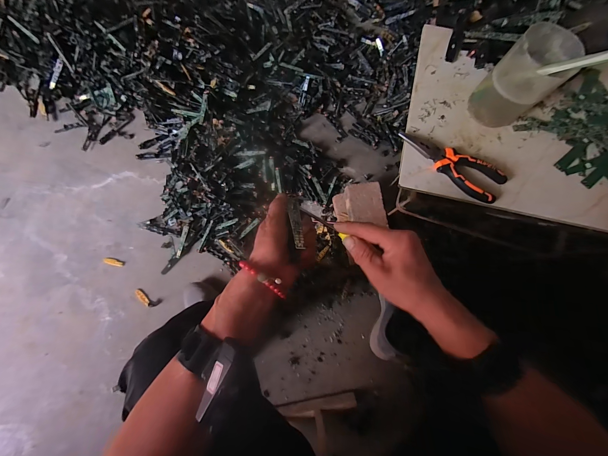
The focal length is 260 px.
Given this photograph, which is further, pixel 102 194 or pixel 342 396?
pixel 102 194

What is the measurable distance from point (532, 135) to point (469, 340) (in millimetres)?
345

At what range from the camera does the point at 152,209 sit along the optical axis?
2.649 feet

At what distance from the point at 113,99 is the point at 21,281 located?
611 millimetres

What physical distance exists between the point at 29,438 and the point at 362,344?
2.989ft

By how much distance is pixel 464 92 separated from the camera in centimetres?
40.4

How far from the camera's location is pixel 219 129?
0.799 meters

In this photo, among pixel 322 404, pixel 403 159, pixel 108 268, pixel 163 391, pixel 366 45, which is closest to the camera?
pixel 163 391

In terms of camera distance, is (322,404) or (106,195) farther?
(106,195)

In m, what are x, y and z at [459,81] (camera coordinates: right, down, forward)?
(0.248, -0.233, 0.409)

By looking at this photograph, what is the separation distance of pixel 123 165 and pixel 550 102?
105.5cm

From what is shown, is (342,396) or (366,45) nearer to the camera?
(342,396)

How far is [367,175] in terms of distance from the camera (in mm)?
838

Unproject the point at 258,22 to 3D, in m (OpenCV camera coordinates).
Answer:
(-0.154, -0.699, 0.873)

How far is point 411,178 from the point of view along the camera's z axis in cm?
38.0

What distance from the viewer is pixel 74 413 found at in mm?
706

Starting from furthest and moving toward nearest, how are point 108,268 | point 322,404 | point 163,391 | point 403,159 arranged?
point 108,268, point 322,404, point 403,159, point 163,391

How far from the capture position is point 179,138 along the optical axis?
81.4cm

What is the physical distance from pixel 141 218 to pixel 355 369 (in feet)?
2.590

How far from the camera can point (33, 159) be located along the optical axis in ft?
2.673

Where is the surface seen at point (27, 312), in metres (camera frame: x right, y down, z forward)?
(-0.770, 0.236, 0.715)

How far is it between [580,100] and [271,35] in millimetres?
838

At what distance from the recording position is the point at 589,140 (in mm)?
382
